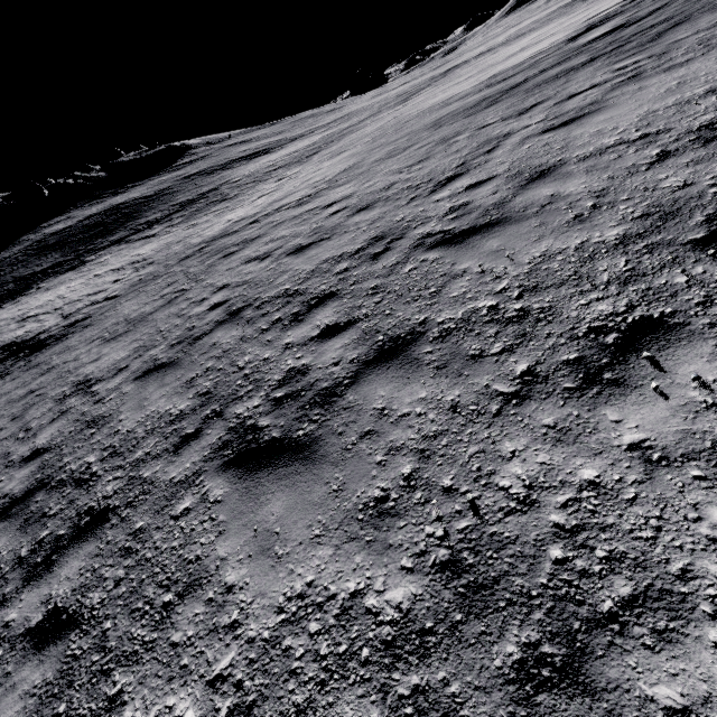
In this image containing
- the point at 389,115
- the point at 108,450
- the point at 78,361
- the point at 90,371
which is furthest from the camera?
the point at 389,115

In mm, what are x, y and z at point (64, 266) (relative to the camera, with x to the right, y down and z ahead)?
(-23558, -7404, 28719)

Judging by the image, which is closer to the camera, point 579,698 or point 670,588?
point 579,698

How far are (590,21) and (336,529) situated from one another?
24.1 meters

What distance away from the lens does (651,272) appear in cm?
322

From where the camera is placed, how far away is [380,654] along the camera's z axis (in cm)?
205

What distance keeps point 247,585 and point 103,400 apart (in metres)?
5.57

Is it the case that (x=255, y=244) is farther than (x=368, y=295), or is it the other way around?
(x=255, y=244)

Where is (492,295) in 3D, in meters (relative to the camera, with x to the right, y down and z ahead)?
(1.49, -0.70, 3.98)

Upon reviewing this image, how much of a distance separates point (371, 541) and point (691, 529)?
183cm

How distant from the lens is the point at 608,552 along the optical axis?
1937mm

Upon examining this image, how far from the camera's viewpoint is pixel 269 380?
4676 mm

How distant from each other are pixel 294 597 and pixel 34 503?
4.88m

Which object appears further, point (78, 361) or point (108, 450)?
point (78, 361)

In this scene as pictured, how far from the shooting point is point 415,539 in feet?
8.00

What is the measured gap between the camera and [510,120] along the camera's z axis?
29.6ft

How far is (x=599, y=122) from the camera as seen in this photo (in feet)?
20.6

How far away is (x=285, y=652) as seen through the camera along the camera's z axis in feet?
7.48

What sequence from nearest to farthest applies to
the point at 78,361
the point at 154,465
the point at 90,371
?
the point at 154,465 < the point at 90,371 < the point at 78,361

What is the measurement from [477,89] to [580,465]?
18359 millimetres

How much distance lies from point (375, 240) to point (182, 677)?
6.28 metres

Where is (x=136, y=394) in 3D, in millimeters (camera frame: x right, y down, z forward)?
(-3828, 627, 6172)

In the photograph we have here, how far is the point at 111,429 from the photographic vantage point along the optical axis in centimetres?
562
